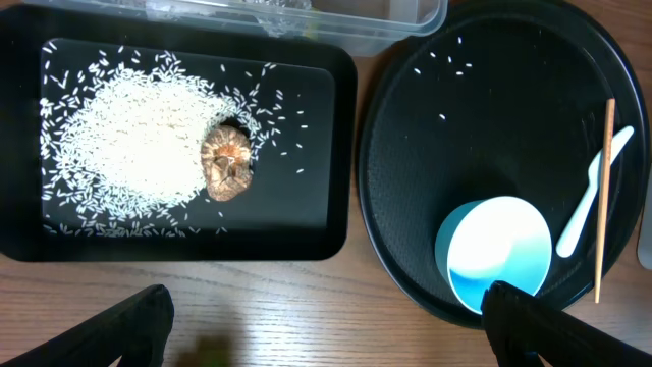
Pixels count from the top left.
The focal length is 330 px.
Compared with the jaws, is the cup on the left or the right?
right
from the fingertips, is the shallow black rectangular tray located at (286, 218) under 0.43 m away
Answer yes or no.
yes
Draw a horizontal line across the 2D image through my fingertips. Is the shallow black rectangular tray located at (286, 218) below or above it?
above
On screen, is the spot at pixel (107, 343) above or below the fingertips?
below
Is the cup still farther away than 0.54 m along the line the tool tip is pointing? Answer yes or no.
no
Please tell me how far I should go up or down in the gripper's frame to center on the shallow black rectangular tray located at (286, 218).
0.100 m down
